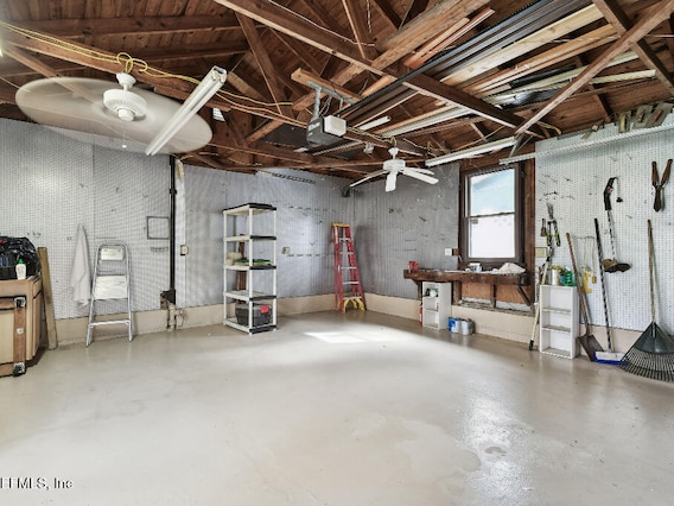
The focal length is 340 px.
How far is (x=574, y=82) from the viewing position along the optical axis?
3010mm

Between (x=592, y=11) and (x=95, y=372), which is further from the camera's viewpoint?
(x=95, y=372)

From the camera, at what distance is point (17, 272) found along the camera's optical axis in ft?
11.7

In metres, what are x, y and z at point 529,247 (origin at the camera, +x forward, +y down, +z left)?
(5.30, -0.08, -2.93)

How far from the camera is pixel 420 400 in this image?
3.12 m

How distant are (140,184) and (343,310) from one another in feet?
15.2

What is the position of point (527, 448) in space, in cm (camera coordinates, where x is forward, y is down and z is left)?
(241, 136, -131)

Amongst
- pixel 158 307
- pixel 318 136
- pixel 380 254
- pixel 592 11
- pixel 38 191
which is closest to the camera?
pixel 592 11

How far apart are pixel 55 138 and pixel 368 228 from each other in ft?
19.5

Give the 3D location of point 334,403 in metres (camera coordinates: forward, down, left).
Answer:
(3.02, 1.35, 0.03)

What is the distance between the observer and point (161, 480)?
195 centimetres

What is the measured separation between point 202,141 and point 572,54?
367 centimetres

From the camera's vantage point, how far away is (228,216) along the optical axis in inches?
250

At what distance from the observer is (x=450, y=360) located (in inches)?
170

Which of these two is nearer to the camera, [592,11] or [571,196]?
[592,11]

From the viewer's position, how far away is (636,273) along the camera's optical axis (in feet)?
14.2

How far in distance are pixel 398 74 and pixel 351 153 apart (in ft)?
10.5

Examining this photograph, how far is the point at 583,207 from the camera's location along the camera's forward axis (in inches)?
187

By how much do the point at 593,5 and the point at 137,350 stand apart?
18.8 ft

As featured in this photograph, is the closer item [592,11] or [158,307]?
[592,11]

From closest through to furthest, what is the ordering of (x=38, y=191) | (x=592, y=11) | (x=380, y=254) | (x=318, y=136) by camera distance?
(x=592, y=11) < (x=318, y=136) < (x=38, y=191) < (x=380, y=254)

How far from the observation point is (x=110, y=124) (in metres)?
3.07

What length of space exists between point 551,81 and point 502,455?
3274 mm
